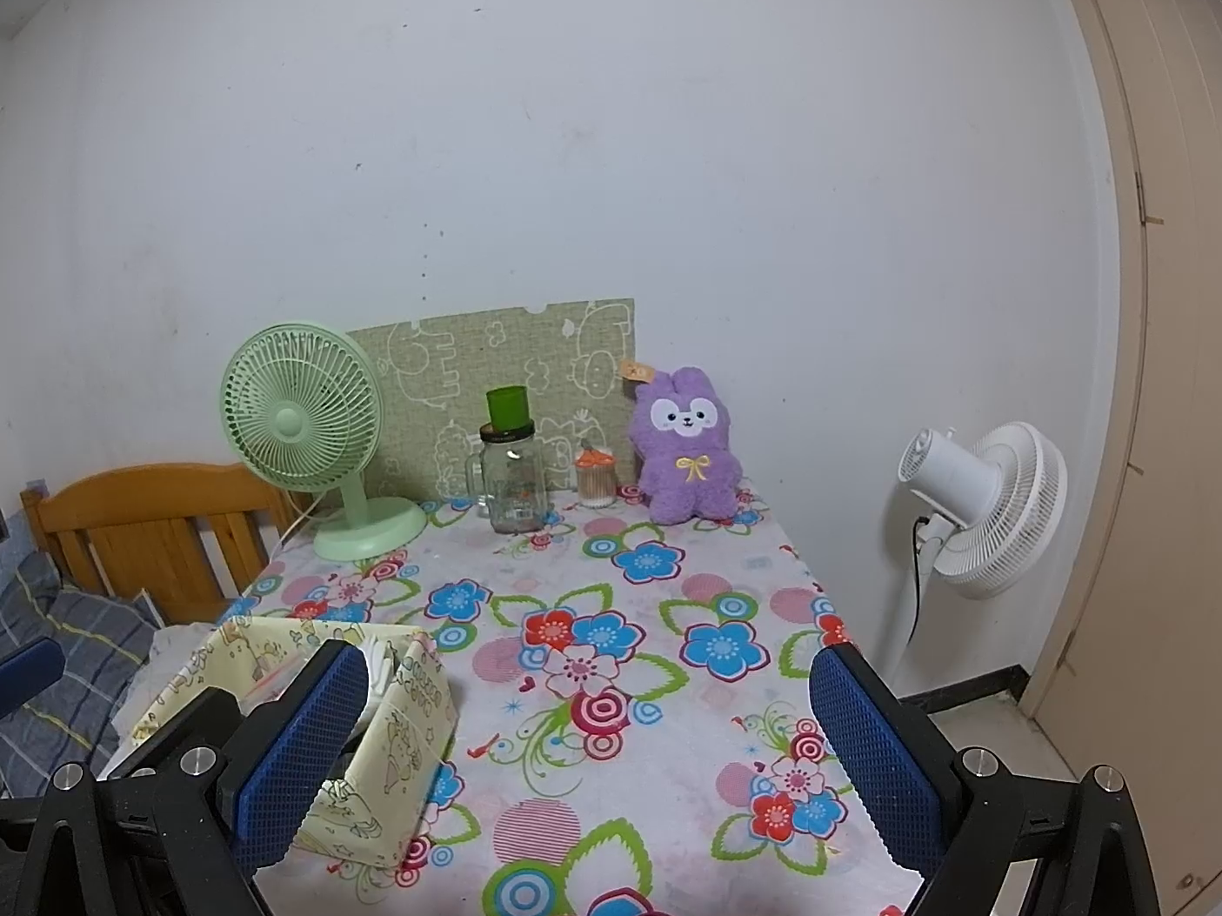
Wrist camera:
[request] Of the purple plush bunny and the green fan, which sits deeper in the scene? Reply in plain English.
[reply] Depth comparison of the purple plush bunny and the green fan: the farther is the purple plush bunny.
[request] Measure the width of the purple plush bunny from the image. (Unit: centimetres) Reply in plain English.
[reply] The true width of the purple plush bunny is 11.9 cm.
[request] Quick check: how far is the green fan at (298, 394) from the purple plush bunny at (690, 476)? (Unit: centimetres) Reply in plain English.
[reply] The estimated distance from the purple plush bunny at (690, 476) to the green fan at (298, 394) is 49.0 cm.
